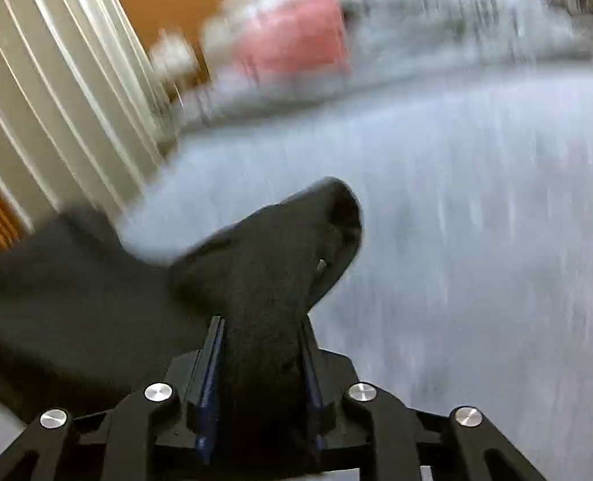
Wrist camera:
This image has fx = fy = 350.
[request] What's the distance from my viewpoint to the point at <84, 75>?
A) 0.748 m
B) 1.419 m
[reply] B
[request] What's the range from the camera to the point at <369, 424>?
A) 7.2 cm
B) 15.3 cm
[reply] A
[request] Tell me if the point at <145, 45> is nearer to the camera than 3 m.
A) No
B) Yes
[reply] B
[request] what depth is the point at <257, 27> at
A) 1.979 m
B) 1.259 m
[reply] B
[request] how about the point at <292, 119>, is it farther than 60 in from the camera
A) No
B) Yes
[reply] A
